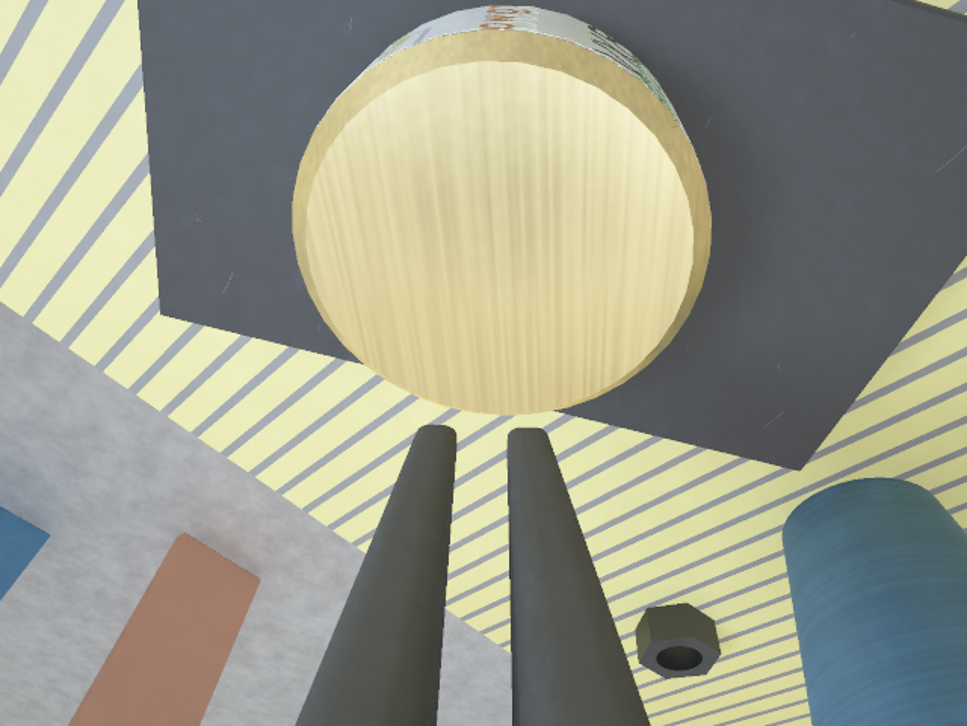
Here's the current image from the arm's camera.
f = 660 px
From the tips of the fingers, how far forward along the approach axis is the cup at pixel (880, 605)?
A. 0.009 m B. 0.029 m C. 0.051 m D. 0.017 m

C

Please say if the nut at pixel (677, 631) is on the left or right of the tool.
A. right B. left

A

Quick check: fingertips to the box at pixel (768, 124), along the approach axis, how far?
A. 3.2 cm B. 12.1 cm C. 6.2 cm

C

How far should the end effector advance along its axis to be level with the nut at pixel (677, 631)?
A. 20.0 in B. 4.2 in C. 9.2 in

B

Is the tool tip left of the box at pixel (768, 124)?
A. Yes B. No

A

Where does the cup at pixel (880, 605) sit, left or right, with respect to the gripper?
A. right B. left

A

